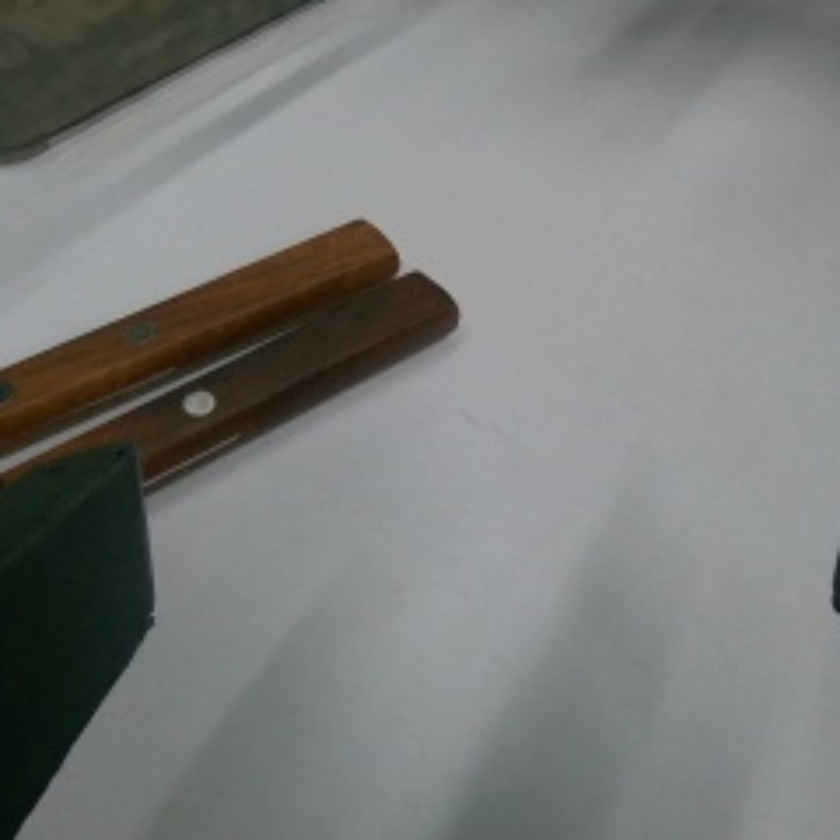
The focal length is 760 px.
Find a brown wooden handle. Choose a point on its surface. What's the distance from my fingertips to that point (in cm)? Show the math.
Where the fingertips would meet: pixel (488, 470), depth ≈ 11.4 cm
Brown wooden handle: pixel (22, 400), depth ≈ 13.8 cm
Forward = object depth - fingertip depth = 13.8 - 11.4 = 2.4 cm
Right of the fingertips ≈ -8.3 cm
Down from the fingertips ≈ -1.1 cm
Total distance = √(forward² + right² + down²) = √(2.4² + (-8.3)² + (-1.1)²) = 8.7 cm
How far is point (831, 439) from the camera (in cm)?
17.4
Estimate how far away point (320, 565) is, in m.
0.14
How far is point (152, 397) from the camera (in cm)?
15.2
